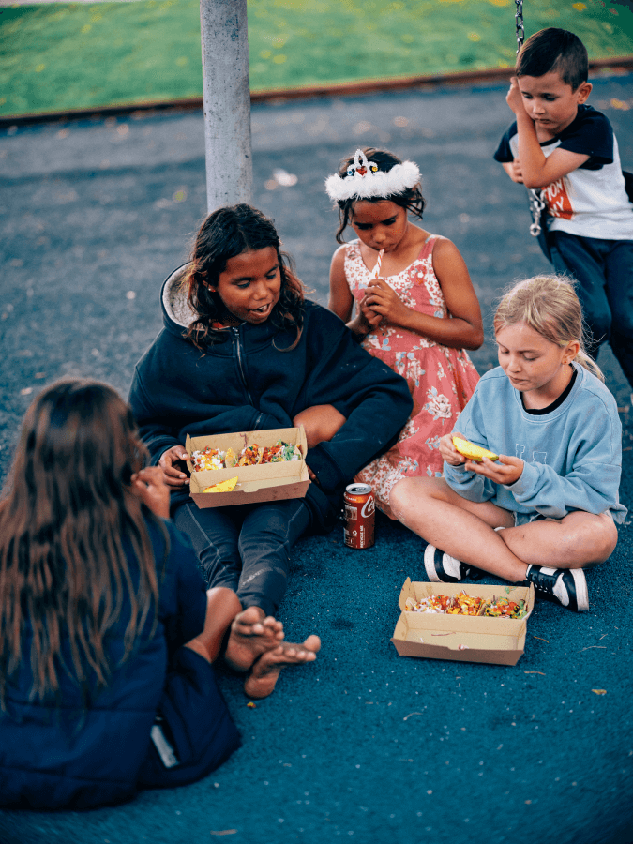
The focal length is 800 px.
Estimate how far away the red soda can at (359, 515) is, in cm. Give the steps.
Edge pixels: (359, 482), (359, 549)
Physical size: about 28.0 cm
Apparent size = 549 - 482 = 67 px
Distance = focal length * physical size / apparent size = 800 * 28.0 / 67 = 334.3 cm
